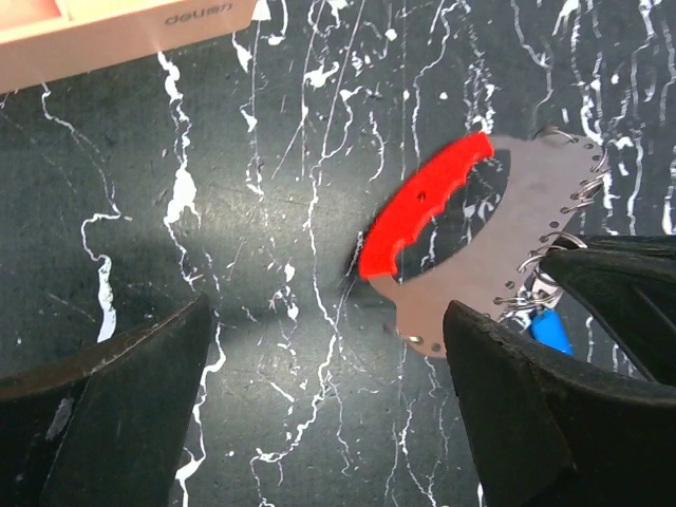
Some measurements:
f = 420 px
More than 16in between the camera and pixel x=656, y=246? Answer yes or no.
no
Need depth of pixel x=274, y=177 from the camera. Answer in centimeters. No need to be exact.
roughly 22cm
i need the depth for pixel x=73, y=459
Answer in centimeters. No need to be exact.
roughly 7cm
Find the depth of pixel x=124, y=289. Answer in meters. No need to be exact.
roughly 0.20m
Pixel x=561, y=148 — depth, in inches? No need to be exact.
roughly 9in
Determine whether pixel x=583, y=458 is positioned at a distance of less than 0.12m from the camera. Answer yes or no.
yes
